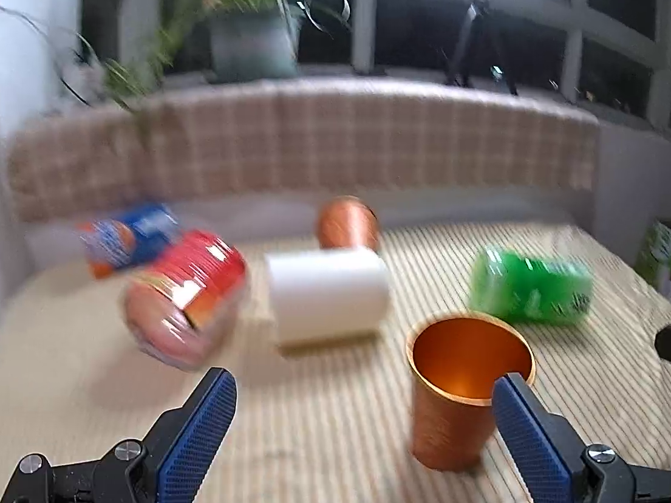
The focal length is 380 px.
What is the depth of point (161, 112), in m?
0.37
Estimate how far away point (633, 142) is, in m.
0.54
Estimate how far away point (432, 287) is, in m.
0.39
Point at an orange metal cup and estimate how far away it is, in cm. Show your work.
Location: (346, 224)
Edges: (318, 221), (378, 224)
Size in the image = √((378 − 318)² + (224 − 221)²) = 60 px
Real size ≈ 6.4 cm
Depth = focal length × real size ÷ size in the image = 380 × 6.4 ÷ 60 = 40.5 cm
